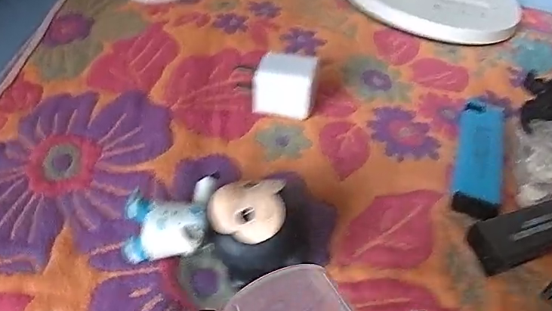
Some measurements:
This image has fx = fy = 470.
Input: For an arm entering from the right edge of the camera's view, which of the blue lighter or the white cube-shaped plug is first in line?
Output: The blue lighter
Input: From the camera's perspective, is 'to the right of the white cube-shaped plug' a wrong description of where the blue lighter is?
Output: No
